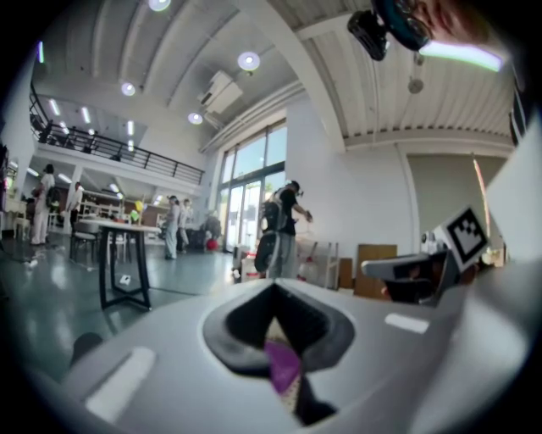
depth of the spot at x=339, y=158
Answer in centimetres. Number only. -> 207
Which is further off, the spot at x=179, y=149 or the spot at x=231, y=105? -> spot at x=179, y=149
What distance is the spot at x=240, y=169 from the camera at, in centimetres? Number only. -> 420
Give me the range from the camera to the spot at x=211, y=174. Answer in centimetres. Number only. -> 474
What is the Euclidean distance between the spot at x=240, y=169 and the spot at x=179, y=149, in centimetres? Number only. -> 297
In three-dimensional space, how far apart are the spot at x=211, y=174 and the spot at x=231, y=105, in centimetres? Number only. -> 273
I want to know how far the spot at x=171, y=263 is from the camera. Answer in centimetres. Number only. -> 222
